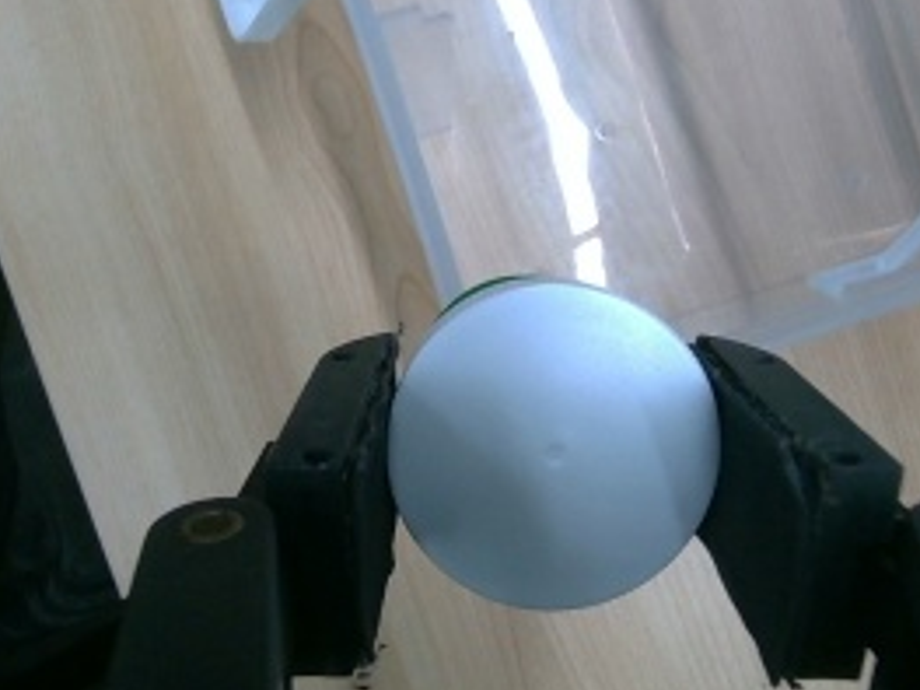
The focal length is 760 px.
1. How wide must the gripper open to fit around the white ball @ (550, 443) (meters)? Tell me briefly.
The width of the white ball @ (550, 443) is 0.039 m.
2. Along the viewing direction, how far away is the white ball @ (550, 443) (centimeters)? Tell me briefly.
From the viewpoint of this photo, the white ball @ (550, 443) is 8.9 cm away.
